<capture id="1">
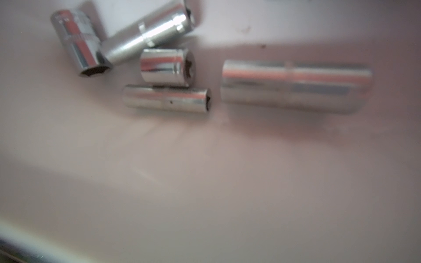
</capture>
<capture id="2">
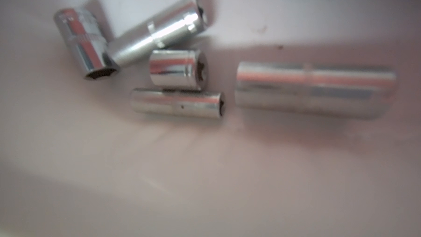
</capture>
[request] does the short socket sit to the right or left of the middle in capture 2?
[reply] left
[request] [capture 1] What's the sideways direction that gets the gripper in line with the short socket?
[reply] left
